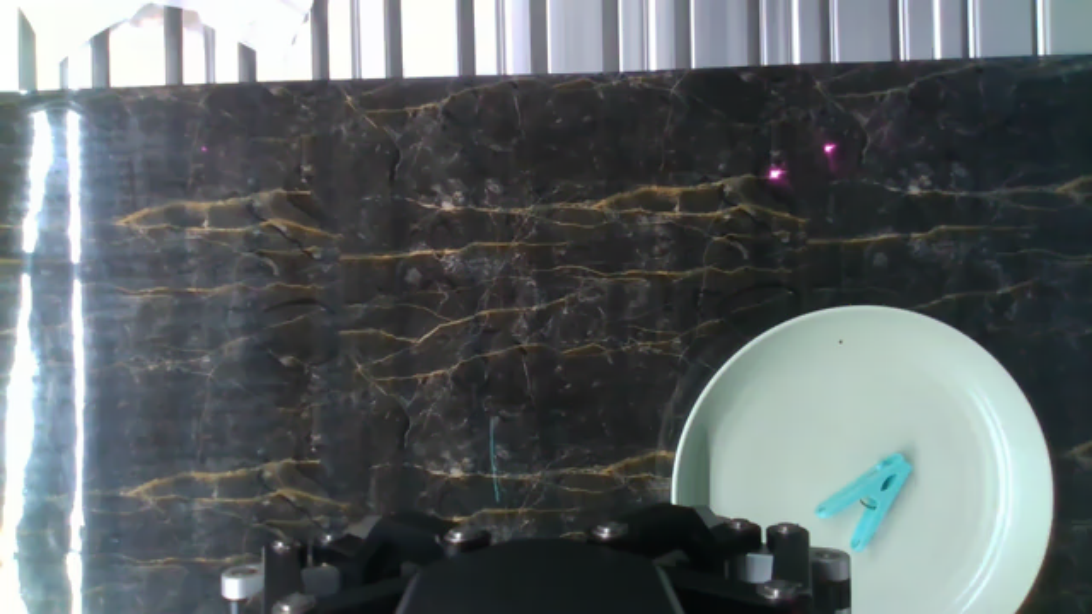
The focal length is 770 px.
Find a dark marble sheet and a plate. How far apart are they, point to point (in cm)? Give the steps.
Dark marble sheet: at (422, 282), depth ≈ 42.0 cm
Plate: at (862, 384), depth ≈ 41.9 cm
Gap across the image ≈ 24.5 cm
Depth gap = 42.0 − 41.9 = 0.1 cm
Total distance = √(gap across the image² + depth gap²) = √(24.5² + 0.1²) = 24.5 cm
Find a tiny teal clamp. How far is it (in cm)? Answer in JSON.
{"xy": [874, 488], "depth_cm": 41.1}
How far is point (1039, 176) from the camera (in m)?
0.43
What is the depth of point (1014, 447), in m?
0.41
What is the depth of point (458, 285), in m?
0.42
